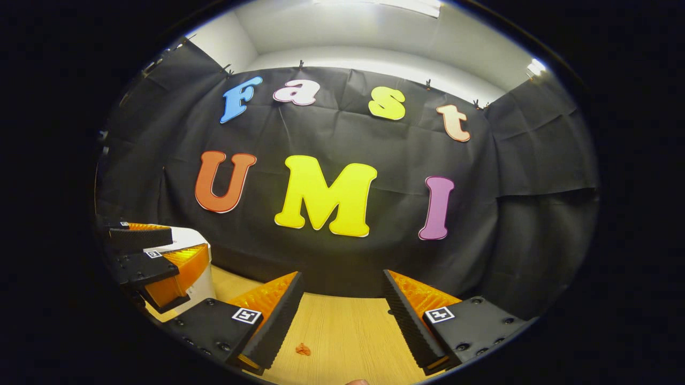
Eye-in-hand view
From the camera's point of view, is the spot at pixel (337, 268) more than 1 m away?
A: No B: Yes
A

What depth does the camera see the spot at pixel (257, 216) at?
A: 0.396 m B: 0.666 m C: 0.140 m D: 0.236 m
B

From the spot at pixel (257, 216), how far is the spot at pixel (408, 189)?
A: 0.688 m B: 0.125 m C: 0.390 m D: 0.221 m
A

